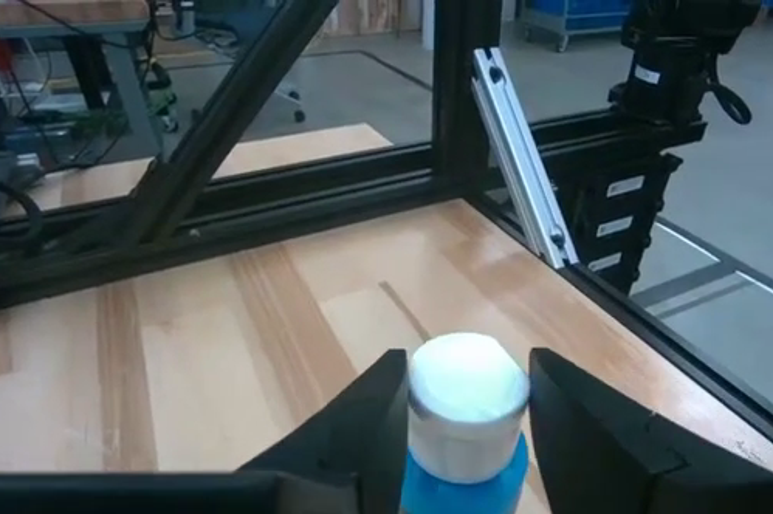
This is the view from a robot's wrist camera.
> the depth at the white-capped blue bottle near 468,381?
10.3 centimetres
> Sideways distance, fingertips to the white-capped blue bottle near 468,381?
0.2 centimetres left
